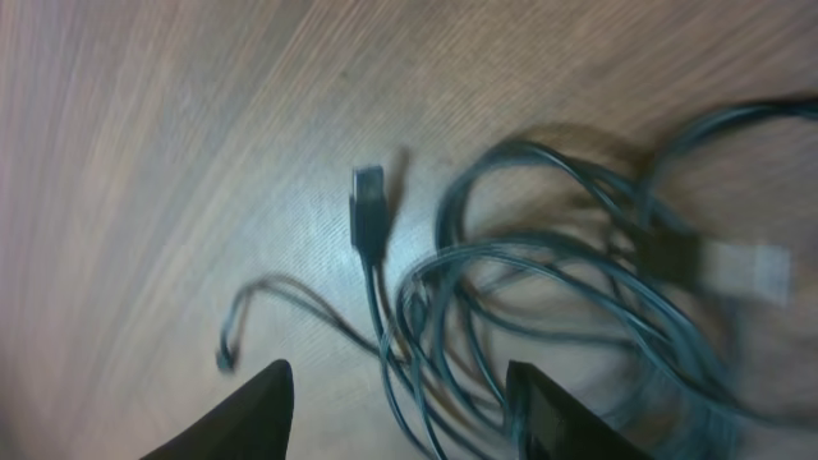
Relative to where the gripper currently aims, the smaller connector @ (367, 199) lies 0.7 inches left and 0.3 inches up.
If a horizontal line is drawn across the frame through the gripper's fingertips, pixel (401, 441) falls below it.
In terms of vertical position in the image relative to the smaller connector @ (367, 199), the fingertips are further down.
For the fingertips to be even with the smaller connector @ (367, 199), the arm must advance 3.9 inches.
